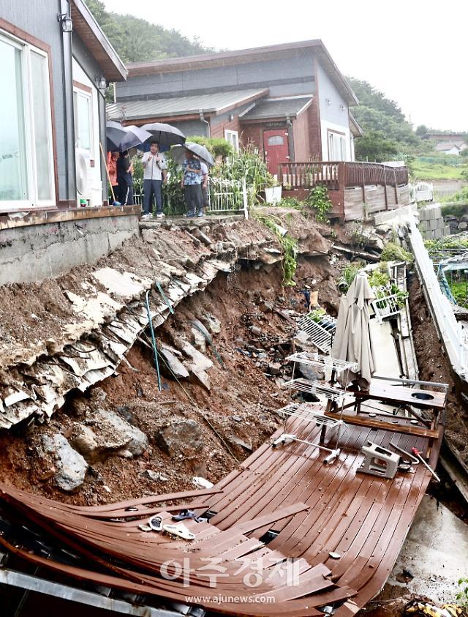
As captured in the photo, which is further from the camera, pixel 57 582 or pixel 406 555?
pixel 406 555

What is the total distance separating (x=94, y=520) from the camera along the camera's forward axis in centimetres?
488

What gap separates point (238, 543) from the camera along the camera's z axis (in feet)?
18.0

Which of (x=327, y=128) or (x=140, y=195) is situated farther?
(x=327, y=128)

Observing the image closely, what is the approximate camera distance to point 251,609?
13.5 feet

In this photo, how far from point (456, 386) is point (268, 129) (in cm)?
1613

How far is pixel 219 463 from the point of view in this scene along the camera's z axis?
7762 millimetres

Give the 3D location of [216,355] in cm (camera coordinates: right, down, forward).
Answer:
(-30, 79, 1029)

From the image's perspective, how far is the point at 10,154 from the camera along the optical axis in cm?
819

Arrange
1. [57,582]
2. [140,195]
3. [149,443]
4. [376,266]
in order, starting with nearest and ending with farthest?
[57,582], [149,443], [140,195], [376,266]

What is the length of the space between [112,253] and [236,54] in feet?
62.2

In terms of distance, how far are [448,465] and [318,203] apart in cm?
1084

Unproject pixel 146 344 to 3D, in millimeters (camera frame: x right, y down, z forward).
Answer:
(-1200, 492, 8328)

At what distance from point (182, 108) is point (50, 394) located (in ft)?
61.3

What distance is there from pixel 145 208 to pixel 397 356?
6.65 m

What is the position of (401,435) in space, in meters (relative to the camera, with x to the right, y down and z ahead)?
(2.59, 1.96, 9.35)

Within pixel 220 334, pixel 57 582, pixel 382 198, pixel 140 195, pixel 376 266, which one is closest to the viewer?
pixel 57 582

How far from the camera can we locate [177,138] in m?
14.7

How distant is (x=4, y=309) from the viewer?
6.35m

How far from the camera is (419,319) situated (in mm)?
16297

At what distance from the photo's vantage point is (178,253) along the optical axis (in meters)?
11.0

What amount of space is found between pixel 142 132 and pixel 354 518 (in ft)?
32.0

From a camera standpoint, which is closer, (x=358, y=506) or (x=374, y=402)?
(x=358, y=506)
